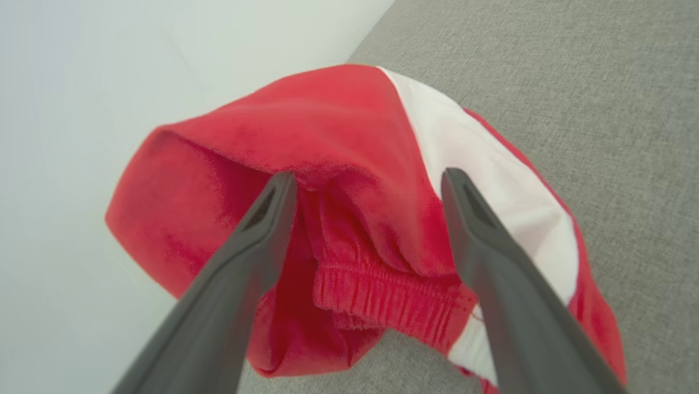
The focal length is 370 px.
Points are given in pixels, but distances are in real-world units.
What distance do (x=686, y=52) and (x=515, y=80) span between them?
0.082m

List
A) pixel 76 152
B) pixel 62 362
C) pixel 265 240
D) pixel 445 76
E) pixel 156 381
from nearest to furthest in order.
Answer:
pixel 156 381, pixel 265 240, pixel 445 76, pixel 76 152, pixel 62 362

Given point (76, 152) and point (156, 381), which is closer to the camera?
point (156, 381)

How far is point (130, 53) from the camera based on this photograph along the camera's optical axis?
33.3cm

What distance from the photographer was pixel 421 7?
1.107 feet

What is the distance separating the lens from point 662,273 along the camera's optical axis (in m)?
0.138

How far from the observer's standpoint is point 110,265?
1.353 ft

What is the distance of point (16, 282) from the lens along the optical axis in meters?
0.360

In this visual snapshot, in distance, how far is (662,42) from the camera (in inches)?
7.12

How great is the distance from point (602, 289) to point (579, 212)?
3.5cm

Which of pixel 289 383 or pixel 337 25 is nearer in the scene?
pixel 289 383

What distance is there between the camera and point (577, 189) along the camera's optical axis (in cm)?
16.9

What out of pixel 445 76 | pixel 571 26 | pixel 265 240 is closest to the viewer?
pixel 265 240

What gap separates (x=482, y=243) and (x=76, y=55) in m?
0.378

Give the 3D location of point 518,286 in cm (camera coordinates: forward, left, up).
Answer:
(7.0, -3.2, -1.7)

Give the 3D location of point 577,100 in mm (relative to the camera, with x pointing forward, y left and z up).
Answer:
(192, -123, 52)

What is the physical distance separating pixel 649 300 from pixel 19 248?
47.9 cm

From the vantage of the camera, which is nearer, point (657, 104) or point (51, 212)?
point (657, 104)

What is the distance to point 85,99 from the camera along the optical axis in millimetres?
329

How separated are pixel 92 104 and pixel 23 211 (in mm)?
120

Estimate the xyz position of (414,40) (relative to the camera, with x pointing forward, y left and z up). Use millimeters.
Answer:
(314, -58, 138)

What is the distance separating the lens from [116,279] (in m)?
0.424
